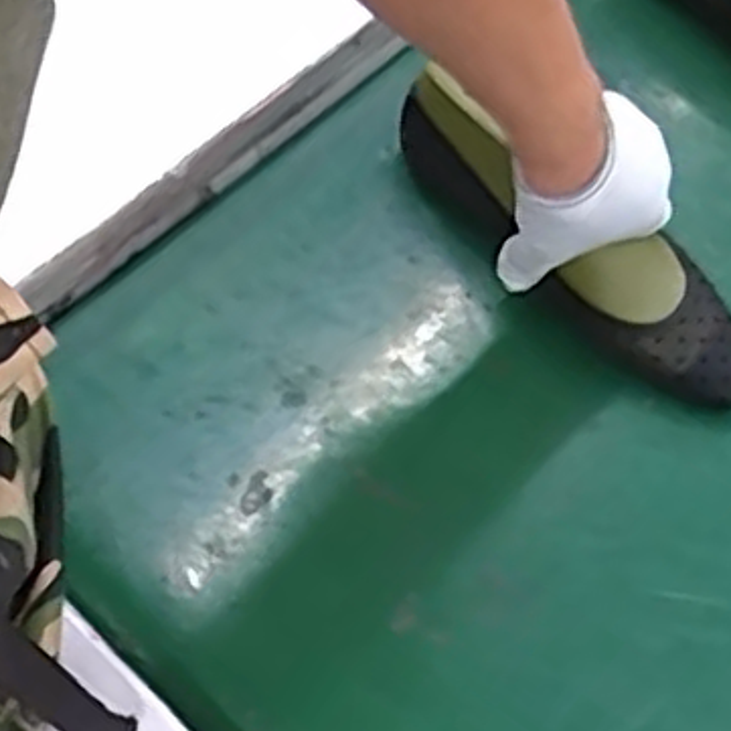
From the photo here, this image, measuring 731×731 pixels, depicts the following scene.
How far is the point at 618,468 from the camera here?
72.2 centimetres

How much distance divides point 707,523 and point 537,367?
0.486 feet

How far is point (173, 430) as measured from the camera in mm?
732

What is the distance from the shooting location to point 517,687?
0.648 meters

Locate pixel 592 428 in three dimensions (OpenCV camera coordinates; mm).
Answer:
(143, 40, 736)

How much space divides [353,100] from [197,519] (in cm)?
35.2

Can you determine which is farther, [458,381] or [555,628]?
[458,381]

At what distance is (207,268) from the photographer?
0.788 m

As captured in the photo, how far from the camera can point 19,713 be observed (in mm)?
491

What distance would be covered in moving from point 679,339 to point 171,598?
34.8 centimetres

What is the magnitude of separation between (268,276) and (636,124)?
25.6 cm

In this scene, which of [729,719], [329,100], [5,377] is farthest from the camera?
[329,100]

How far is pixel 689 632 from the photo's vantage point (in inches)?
26.18

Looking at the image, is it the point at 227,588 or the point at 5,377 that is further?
the point at 227,588

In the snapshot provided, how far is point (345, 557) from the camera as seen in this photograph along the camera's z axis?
68.7 cm

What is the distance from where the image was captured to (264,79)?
2.334 ft

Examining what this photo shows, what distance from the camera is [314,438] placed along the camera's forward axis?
72.7 cm

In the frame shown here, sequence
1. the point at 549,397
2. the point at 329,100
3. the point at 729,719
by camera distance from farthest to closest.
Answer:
the point at 329,100, the point at 549,397, the point at 729,719

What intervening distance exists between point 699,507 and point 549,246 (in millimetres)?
183

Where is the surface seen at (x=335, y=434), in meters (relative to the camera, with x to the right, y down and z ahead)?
(-0.018, 0.043, 0.735)

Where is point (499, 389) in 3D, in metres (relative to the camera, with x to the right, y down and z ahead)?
(0.087, 0.016, 0.755)

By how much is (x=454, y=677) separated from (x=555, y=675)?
0.057 m

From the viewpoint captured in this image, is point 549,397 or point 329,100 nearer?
point 549,397
